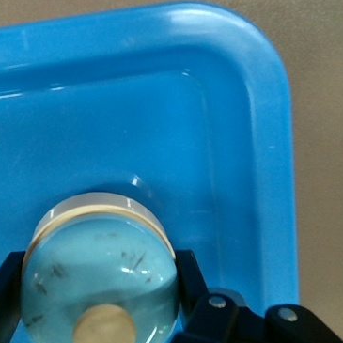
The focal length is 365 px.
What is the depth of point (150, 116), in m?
0.154
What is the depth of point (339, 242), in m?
0.169
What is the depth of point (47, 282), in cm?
11.7
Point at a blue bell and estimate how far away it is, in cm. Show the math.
Location: (100, 277)
Edges: (22, 274), (177, 274)
Size in the image = 177 − 22 = 155 px
Physical size ≈ 5.4 cm
Depth = focal length × physical size / size in the image = 365 × 5.4 / 155 = 12.7 cm
